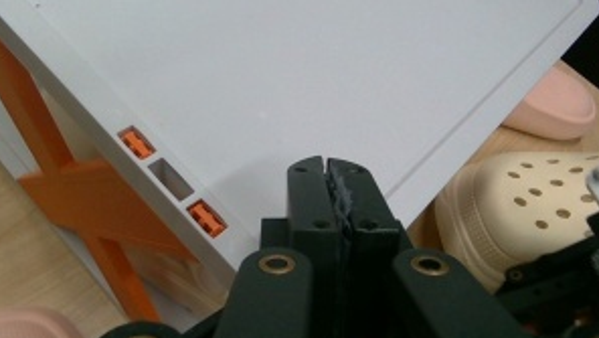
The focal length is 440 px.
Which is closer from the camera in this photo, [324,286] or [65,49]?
[324,286]

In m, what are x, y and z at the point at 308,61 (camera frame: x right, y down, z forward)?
(0.003, -0.035, 0.146)

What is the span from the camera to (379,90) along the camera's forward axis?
0.487ft

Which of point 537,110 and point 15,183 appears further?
point 537,110

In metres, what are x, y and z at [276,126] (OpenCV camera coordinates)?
(-0.007, -0.012, 0.127)

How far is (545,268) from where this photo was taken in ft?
0.755

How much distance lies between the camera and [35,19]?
0.395ft

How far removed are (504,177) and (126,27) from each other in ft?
0.845

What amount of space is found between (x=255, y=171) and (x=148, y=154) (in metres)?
0.028

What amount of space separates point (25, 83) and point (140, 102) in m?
0.058

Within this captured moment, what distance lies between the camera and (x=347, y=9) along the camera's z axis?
0.168m

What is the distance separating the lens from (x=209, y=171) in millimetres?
113

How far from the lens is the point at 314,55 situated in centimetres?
14.9

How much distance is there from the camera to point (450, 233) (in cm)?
30.5

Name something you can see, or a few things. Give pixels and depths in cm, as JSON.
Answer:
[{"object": "cream clog", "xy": [529, 213], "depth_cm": 28.4}]

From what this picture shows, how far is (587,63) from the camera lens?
0.655 m

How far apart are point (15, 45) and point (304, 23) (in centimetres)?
9.0

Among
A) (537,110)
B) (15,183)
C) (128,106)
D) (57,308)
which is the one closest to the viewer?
(128,106)
